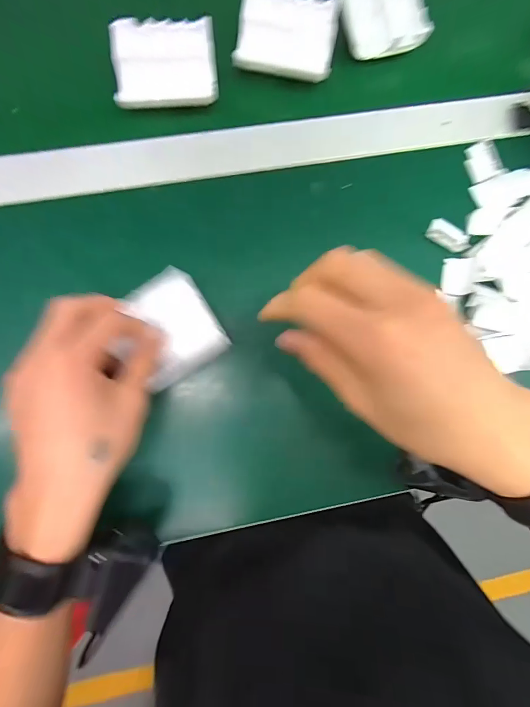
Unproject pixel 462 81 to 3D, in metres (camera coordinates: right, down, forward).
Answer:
(0.737, -1.016, 1.299)

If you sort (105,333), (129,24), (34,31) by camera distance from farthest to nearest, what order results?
(34,31) → (129,24) → (105,333)

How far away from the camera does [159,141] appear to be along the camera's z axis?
31.8 cm

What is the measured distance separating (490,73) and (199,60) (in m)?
1.468

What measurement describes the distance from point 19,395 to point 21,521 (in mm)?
77

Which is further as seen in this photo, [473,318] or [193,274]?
[193,274]

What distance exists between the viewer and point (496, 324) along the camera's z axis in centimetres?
30.2

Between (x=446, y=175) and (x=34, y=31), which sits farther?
(x=34, y=31)

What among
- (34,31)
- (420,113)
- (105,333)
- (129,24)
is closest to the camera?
(105,333)

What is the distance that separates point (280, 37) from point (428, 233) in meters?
0.216

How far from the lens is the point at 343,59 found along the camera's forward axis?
1.067ft

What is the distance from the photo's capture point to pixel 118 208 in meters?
0.308

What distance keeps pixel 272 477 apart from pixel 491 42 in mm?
1669

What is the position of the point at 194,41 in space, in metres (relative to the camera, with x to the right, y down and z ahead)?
(-0.060, -0.264, 0.294)

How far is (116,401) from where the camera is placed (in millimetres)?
222

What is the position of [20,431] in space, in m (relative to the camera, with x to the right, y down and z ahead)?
(-0.152, 0.048, 0.217)

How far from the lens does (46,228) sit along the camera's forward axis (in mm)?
298

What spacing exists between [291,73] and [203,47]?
0.079 metres

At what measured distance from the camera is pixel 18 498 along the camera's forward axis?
21.5 centimetres

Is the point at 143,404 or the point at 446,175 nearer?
the point at 143,404

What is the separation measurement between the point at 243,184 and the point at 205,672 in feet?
1.239

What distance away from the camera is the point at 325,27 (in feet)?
0.996

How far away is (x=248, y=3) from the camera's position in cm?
29.7
